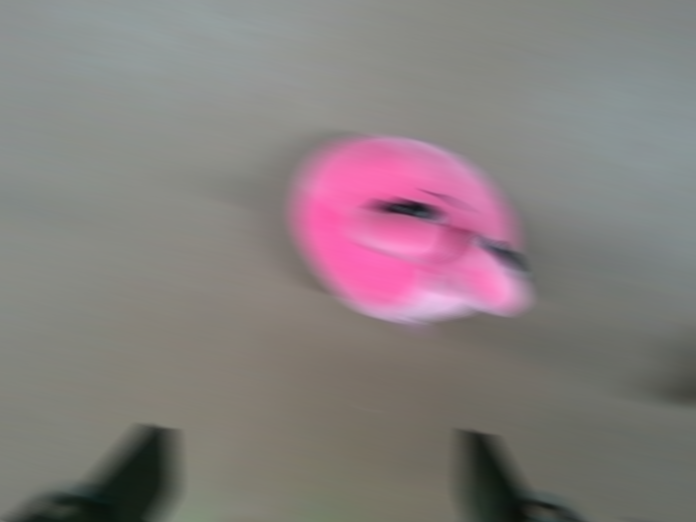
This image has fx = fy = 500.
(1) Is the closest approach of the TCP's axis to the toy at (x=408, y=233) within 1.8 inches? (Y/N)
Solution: N.
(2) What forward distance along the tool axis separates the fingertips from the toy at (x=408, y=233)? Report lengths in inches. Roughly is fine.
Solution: 6 inches in the pointing direction.
